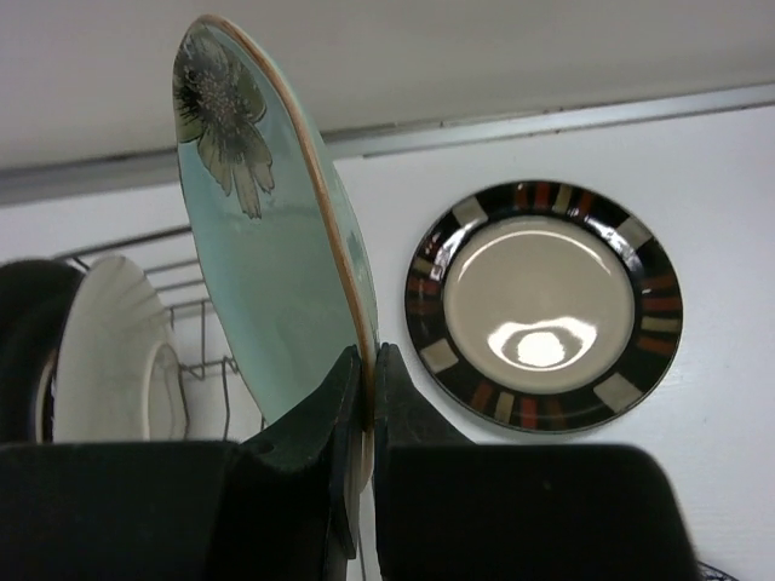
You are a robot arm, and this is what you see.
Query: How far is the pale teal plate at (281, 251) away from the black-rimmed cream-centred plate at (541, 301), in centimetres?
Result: 29.3 cm
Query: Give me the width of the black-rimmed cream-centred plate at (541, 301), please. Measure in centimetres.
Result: 22.3 cm
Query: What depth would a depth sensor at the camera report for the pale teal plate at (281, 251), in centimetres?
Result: 17.9 cm
